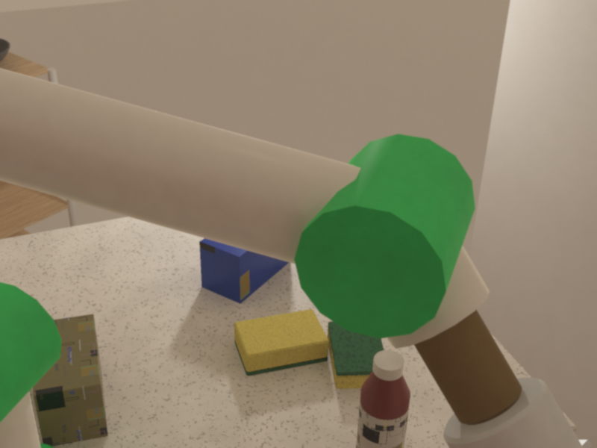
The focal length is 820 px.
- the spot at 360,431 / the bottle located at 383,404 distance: 0.057 m.
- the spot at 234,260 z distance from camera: 1.065 m.
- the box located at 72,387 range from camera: 0.849 m.
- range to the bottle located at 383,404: 0.803 m.
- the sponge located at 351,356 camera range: 0.973 m.
